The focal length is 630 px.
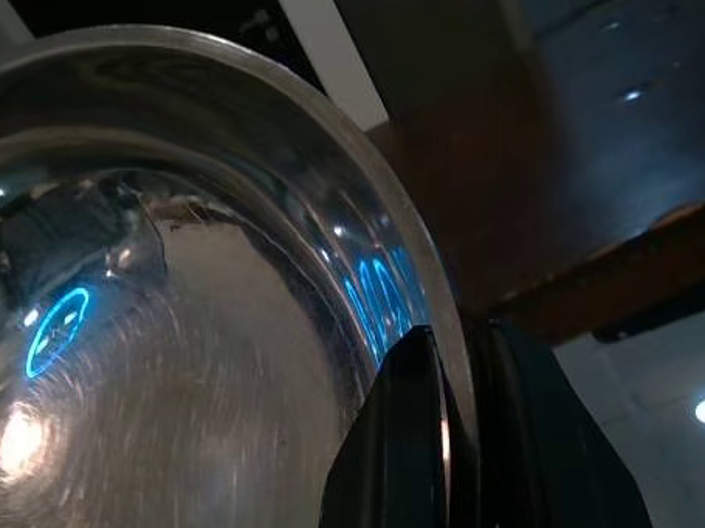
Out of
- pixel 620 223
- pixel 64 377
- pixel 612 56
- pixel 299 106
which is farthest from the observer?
pixel 612 56

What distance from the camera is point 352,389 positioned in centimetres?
11.7

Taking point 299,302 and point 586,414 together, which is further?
point 299,302

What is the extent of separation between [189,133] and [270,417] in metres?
0.060

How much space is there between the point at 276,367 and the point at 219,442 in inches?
0.71

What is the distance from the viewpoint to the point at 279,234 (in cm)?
13.0

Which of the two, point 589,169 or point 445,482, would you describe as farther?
point 589,169

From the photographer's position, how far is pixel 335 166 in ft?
0.357

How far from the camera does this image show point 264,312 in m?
0.130

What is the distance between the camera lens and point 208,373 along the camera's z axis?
0.132 metres

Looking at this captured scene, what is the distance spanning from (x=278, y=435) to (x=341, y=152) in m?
0.055

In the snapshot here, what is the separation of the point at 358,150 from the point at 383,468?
0.164 ft

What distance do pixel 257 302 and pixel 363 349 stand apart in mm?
27

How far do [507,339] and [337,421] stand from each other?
4.3cm

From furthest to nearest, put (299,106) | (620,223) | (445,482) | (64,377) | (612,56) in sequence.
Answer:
(612,56) → (620,223) → (64,377) → (299,106) → (445,482)

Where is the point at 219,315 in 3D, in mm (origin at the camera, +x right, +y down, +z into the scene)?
(-28, 11, 135)

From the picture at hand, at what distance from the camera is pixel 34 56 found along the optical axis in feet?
0.418

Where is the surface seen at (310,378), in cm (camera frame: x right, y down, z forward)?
(-0.8, 2.2, 12.2)

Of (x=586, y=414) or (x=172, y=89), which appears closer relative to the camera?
(x=586, y=414)

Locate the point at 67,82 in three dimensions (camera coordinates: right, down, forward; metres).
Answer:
(-0.058, -0.037, 0.132)

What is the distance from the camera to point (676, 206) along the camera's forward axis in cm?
40.2

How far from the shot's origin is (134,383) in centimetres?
13.8

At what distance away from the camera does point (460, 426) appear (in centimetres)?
8.1
